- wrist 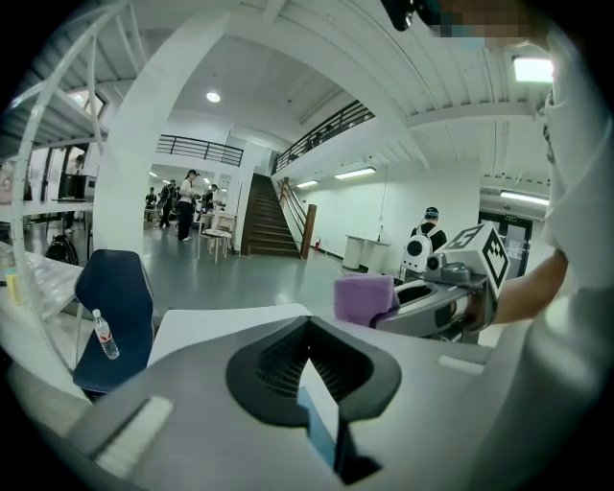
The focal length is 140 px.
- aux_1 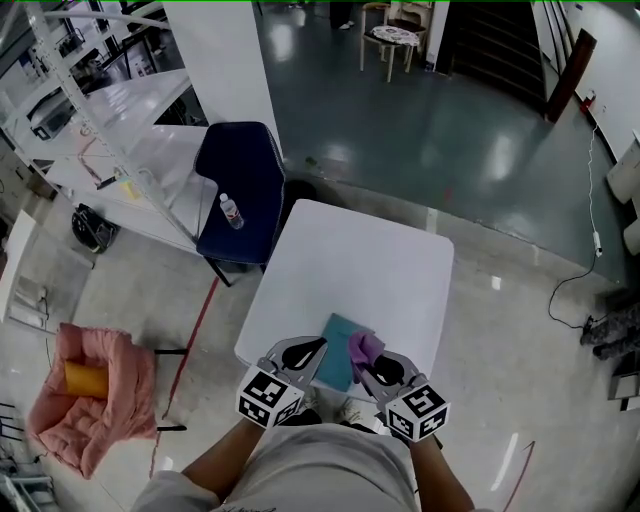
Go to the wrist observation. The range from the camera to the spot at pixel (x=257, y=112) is 4.23 m.
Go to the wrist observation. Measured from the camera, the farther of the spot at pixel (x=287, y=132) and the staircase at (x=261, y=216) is the spot at pixel (x=287, y=132).
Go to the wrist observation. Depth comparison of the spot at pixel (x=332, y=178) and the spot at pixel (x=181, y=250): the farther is the spot at pixel (x=332, y=178).
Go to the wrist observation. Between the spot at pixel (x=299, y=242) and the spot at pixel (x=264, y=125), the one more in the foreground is the spot at pixel (x=299, y=242).
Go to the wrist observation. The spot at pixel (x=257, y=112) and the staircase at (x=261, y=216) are 4.39 m apart.
